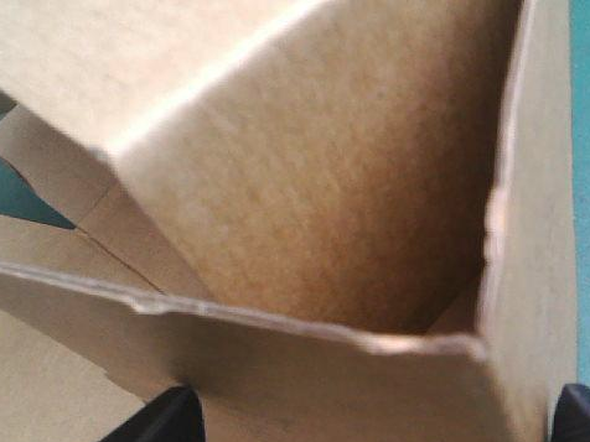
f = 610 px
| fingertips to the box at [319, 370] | 4 centimetres |
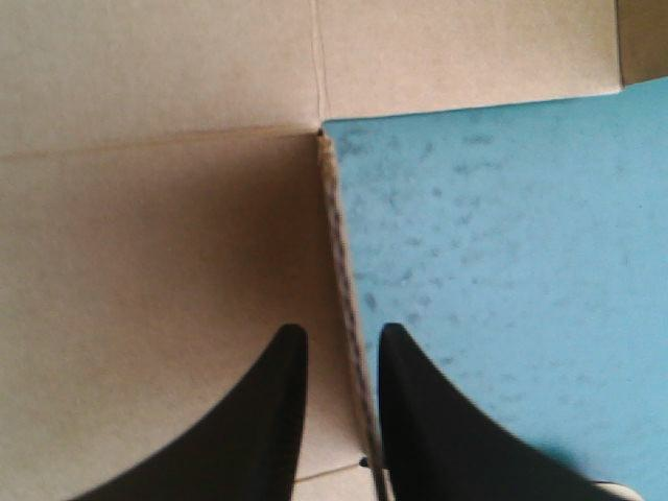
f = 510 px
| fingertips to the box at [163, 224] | 6 centimetres |
